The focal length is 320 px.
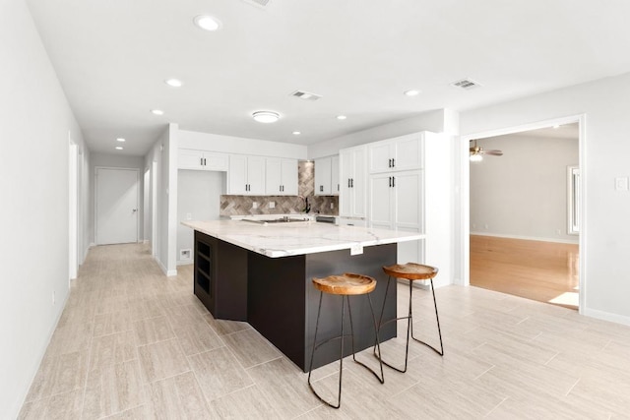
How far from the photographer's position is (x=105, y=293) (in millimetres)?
4129

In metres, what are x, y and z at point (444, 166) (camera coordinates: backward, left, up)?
(-4.48, -1.81, 0.61)

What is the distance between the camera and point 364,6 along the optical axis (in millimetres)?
2064

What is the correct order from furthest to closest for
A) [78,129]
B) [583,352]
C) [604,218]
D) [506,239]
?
[506,239]
[78,129]
[604,218]
[583,352]

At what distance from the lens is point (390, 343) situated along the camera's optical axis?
2.69 meters

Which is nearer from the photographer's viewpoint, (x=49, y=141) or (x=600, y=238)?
(x=49, y=141)

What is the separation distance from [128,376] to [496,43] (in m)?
3.70

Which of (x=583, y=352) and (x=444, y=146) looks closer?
(x=583, y=352)

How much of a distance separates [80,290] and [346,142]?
4799mm

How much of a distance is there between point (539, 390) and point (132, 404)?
2.50 metres

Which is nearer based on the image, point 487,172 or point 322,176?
point 322,176

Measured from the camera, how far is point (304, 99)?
13.1ft

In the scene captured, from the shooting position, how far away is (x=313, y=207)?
752 cm

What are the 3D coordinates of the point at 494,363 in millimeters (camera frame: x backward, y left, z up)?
(-2357, -1326, -1133)

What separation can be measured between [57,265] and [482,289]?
5.03 meters

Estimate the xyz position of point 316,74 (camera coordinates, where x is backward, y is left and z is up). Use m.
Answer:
(-3.17, -0.01, 1.35)

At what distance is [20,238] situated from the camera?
1913 mm

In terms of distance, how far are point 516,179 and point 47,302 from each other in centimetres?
997

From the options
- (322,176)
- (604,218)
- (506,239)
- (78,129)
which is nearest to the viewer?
(604,218)

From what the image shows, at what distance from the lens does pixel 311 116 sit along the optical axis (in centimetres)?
477

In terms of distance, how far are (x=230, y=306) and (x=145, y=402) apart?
4.35 ft

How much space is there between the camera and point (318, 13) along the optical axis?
2.14 meters

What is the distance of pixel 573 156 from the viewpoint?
25.3ft
